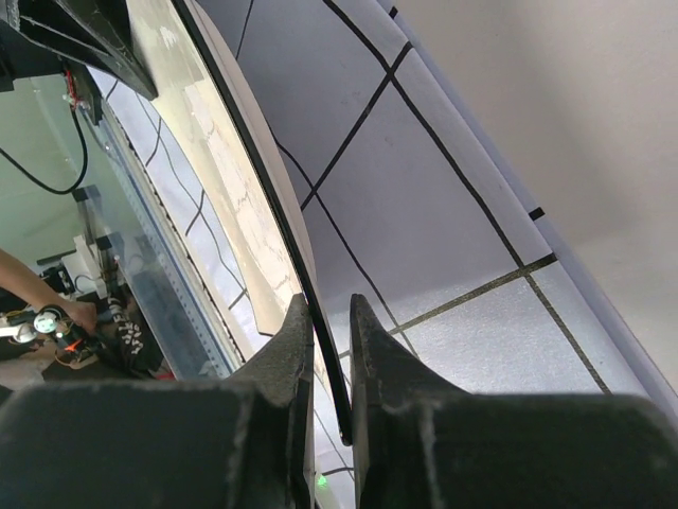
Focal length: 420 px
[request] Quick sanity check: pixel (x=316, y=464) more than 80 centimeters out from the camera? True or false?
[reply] False.
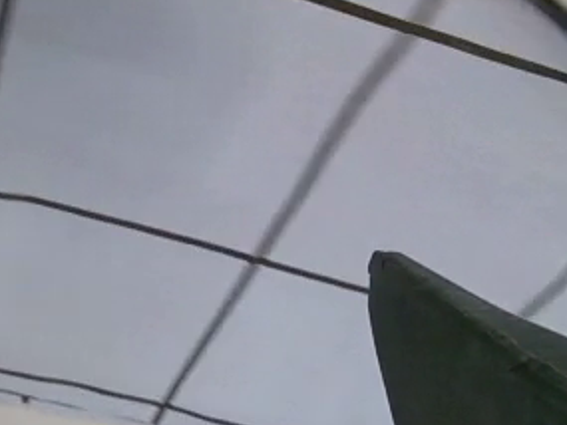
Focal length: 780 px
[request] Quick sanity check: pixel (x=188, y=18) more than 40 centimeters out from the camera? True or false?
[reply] False.
